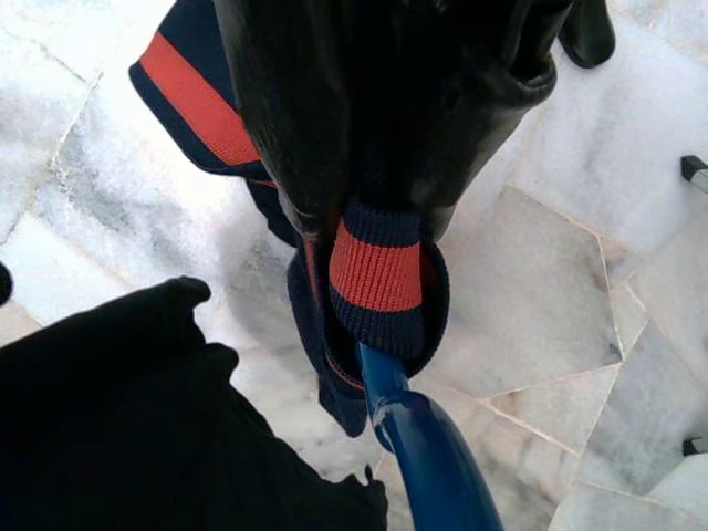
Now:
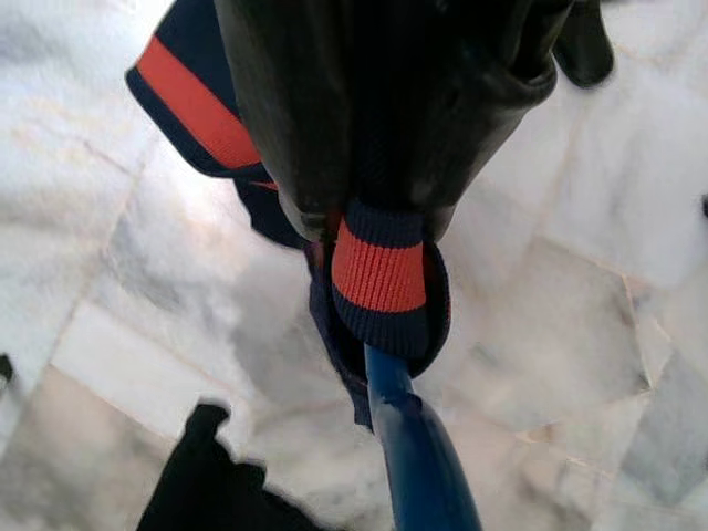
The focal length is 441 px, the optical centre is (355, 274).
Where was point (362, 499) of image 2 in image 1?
[311, 457]
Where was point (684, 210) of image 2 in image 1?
[661, 171]
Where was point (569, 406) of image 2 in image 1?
[536, 372]
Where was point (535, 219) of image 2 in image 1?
[507, 167]
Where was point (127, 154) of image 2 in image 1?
[86, 62]
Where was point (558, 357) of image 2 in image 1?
[525, 318]
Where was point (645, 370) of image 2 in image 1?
[617, 339]
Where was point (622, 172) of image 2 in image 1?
[598, 125]
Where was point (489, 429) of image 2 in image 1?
[449, 391]
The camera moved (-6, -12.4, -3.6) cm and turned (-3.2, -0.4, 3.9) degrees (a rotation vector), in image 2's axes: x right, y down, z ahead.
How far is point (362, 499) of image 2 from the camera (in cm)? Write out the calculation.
In image 1: (311, 457)
Lens distortion: small
Without the rotation = (311, 457) rotated by (3.2, 0.4, -3.9) degrees = (326, 431)
Parallax in y = 431 − 499 = -68 px
Pixels from centre = 431 − 274 = 157 px
Depth = (focal length × move down − pixels from centre × move ahead) ÷ parallax = (441 × (-12.4) − 157 × (-3.6)) ÷ (-68) = (-5468.4 − (-565.2)) ÷ (-68) = -4903.2 ÷ (-68) = 72.1 cm
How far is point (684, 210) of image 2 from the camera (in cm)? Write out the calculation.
In image 1: (661, 171)
Lens distortion: small
Without the rotation = (661, 171) rotated by (3.2, 0.4, -3.9) degrees = (662, 123)
Parallax in y = 123 − 210 = -87 px
Pixels from centre = 123 − 274 = -151 px
Depth = (focal length × move down − pixels from centre × move ahead) ÷ parallax = (441 × (-12.4) − (-151) × (-3.6)) ÷ (-87) = (-5468.4 − 543.6) ÷ (-87) = -6012 ÷ (-87) = 69.1 cm
